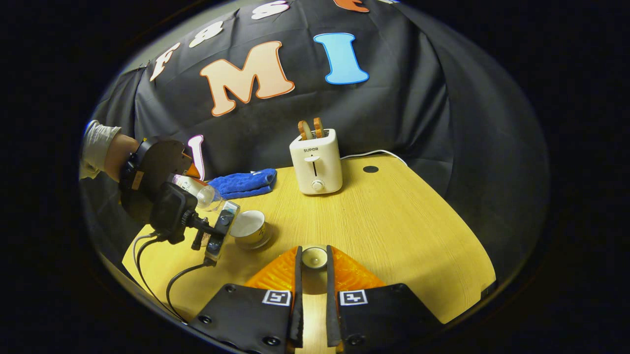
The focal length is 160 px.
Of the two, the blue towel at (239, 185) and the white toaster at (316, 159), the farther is the blue towel.
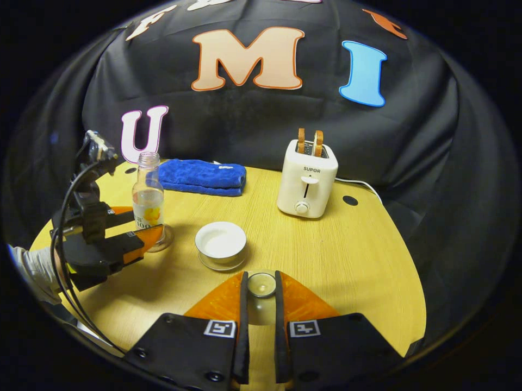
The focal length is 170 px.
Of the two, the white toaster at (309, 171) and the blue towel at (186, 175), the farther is the blue towel.
